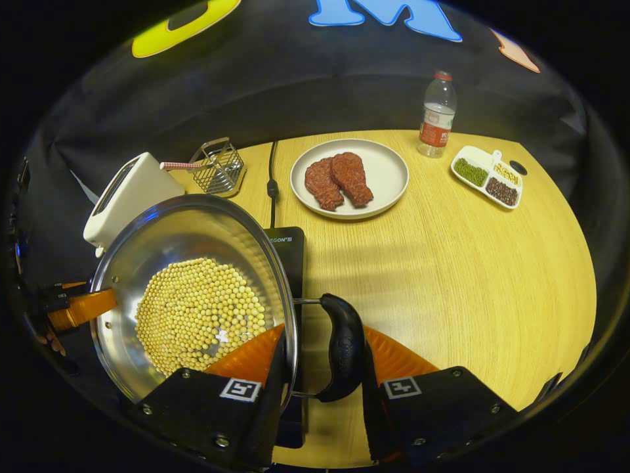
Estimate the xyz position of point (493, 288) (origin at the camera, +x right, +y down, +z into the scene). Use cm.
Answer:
(25.9, 8.1, 21.9)

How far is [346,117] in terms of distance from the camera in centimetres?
42.7

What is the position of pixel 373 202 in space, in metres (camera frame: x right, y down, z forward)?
(0.095, -0.062, 0.334)

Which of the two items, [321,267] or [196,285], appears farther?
[321,267]

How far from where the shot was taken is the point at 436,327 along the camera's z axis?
21.8 cm

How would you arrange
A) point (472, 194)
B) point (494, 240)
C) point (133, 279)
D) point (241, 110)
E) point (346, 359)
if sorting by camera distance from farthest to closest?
1. point (241, 110)
2. point (472, 194)
3. point (494, 240)
4. point (133, 279)
5. point (346, 359)

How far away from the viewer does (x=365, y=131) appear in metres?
0.46

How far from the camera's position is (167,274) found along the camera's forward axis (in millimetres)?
212

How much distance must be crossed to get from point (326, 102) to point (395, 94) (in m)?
0.16

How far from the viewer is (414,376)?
6.2 cm

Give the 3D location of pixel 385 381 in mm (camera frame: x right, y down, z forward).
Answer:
(28, 64, 62)

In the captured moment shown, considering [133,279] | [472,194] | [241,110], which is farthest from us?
[241,110]

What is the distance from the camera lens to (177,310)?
0.19 metres

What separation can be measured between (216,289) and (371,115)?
50.0 centimetres

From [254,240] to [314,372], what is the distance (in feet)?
0.64

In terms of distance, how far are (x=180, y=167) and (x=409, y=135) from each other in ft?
1.64

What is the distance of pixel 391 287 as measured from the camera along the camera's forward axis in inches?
10.34

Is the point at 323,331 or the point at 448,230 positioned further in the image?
the point at 448,230

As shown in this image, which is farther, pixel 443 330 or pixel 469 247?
pixel 469 247

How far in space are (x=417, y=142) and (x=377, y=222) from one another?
27.9 cm

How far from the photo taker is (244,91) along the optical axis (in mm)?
338

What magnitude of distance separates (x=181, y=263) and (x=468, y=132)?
0.71m

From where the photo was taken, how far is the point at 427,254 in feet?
0.90
